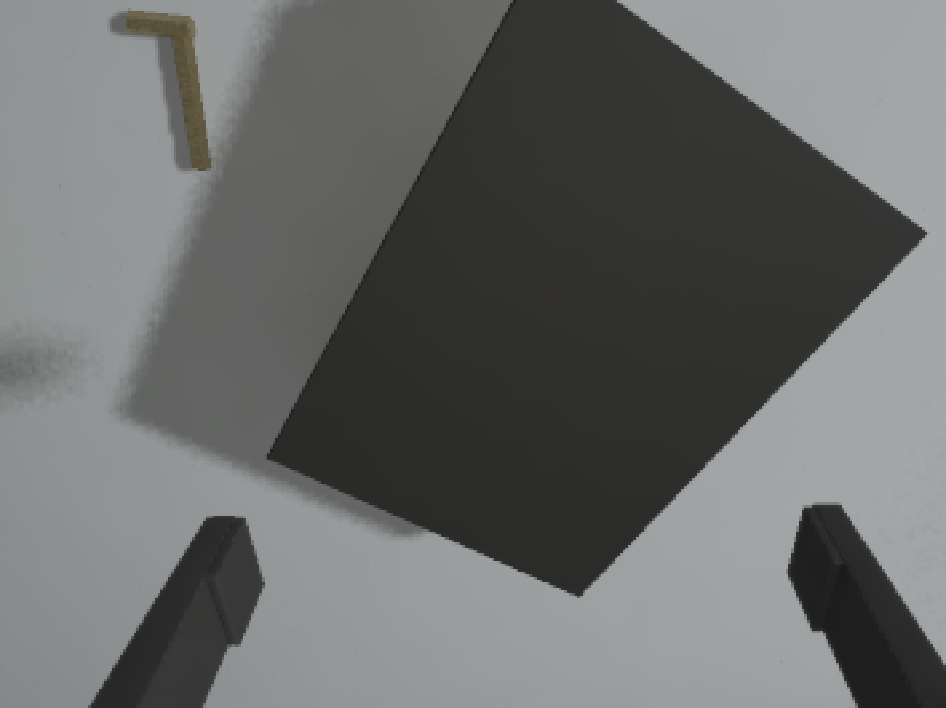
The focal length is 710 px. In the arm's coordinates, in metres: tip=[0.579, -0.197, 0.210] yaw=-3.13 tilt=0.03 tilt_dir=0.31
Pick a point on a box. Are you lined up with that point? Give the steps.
Box: pixel (583, 292)
Where the gripper would land: (533, 289)
Offset right in the picture ≈ 0.016 m
Offset up in the picture ≈ -0.001 m
Picture right, in the arm's axes = (cos(yaw), sin(yaw)) = (cos(-3.13), sin(-3.13)) = (-1.000, -0.012)
Picture up, in the arm's axes = (-sin(yaw), cos(yaw)) = (0.012, -1.000)
Move = offset right * picture right + offset up * picture up = 0.016 * (-1.000, -0.012) + (-0.001) * (0.012, -1.000) = (-0.016, 0.001) m
Target = tip + move = (0.579, -0.197) + (-0.016, 0.001) = (0.563, -0.196) m
Distance to move = sqrt((-0.016)^2 + 0.001^2) = 0.016 m
Lined up (within 0.02 m)? 0.016 < 0.02, so yes
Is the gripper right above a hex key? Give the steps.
Hex key: pixel (185, 73)
Where the gripper would land: (533, 289)
Offset right in the picture ≈ -0.125 m
Offset up in the picture ≈ 0.056 m
Picture right, in the arm's axes = (cos(yaw), sin(yaw)) = (cos(-3.13), sin(-3.13)) = (-1.000, -0.012)
Picture up, in the arm's axes = (-sin(yaw), cos(yaw)) = (0.012, -1.000)
Move = offset right * picture right + offset up * picture up = -0.125 * (-1.000, -0.012) + 0.056 * (0.012, -1.000) = (0.126, -0.054) m
Target = tip + move = (0.579, -0.197) + (0.126, -0.054) = (0.705, -0.251) m
Distance to move = sqrt(0.126^2 + (-0.054)^2) = 0.137 m
Lined up (within 0.02 m)? 0.137 >= 0.02, so no
